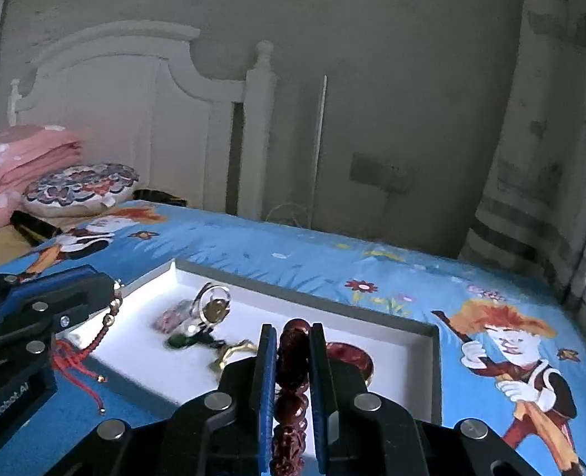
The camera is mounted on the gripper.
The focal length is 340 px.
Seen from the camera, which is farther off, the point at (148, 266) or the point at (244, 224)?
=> The point at (244, 224) is further.
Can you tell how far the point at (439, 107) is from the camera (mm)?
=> 874 millimetres from the camera.
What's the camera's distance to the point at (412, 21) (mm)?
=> 814 millimetres.
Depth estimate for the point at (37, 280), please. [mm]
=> About 126 millimetres from the camera.
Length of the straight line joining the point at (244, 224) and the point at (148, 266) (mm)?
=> About 202 millimetres.
